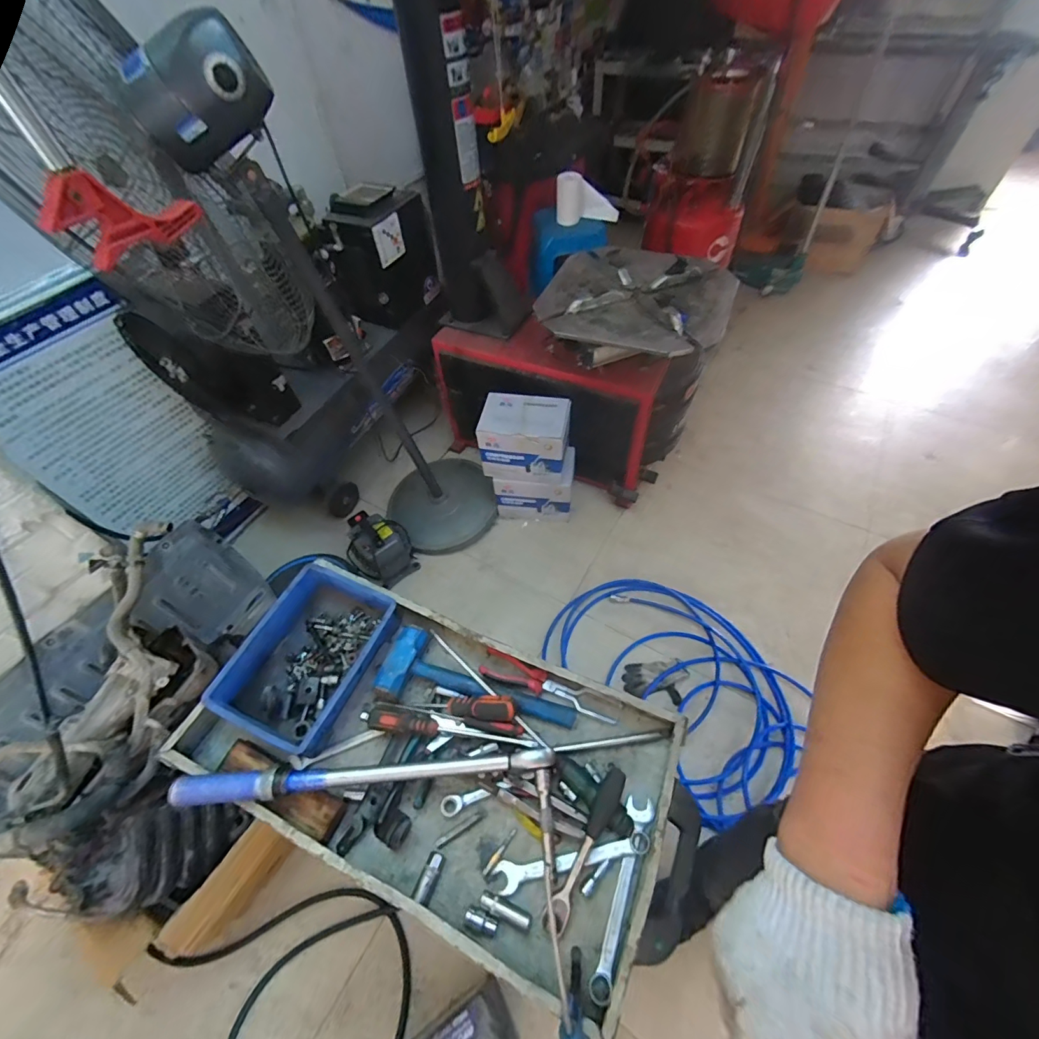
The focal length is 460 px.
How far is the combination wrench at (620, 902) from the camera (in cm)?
55.9
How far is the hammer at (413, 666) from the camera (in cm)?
68.3
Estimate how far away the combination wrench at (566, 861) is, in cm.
57.7
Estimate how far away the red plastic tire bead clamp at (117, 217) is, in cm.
56.7
